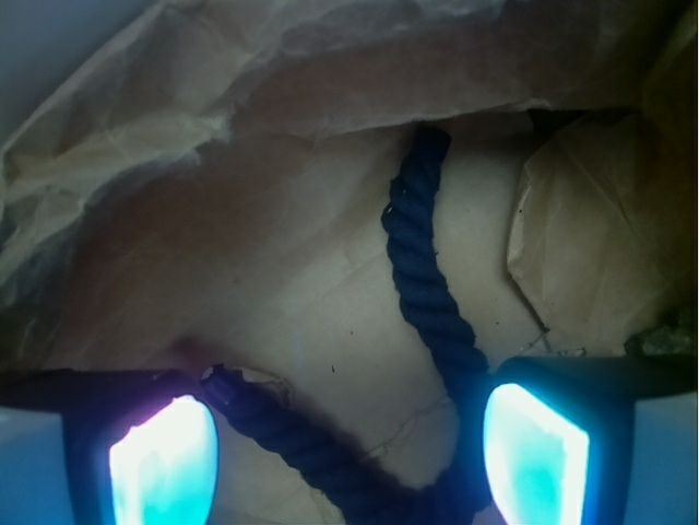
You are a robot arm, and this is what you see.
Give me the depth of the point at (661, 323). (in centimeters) Somewhere near 13.0 centimeters.
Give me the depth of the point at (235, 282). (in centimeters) Somewhere near 14.1 centimeters.
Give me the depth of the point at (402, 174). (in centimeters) Somewhere near 13.9 centimeters.
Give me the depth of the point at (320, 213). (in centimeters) Somewhere near 14.2 centimeters.
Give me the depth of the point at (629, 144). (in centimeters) Somewhere near 12.0 centimeters.
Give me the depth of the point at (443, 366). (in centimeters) Somewhere near 13.0 centimeters.
